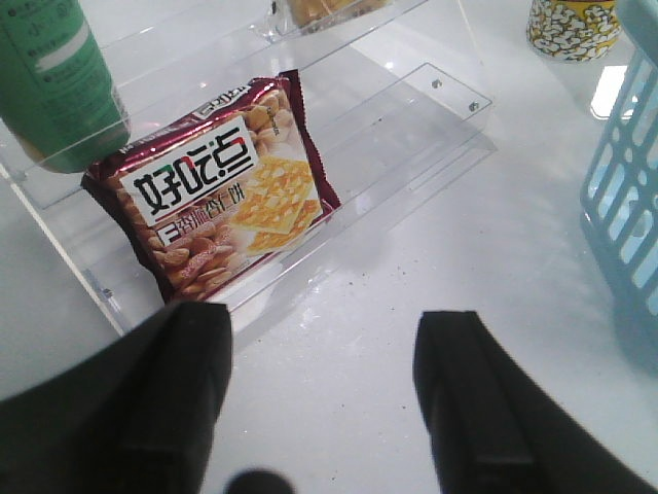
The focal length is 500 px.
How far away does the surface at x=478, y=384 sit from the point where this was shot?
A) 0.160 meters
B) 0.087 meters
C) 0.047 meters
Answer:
B
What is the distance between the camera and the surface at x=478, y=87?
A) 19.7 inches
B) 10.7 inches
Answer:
A
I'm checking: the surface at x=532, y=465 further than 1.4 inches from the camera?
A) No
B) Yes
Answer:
B
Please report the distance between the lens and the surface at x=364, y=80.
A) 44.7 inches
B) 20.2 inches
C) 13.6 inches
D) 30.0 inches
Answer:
B
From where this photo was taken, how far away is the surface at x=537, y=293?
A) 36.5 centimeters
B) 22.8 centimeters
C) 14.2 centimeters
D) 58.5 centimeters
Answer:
A
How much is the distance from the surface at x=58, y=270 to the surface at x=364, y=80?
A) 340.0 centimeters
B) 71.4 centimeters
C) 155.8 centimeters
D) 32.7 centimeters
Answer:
D
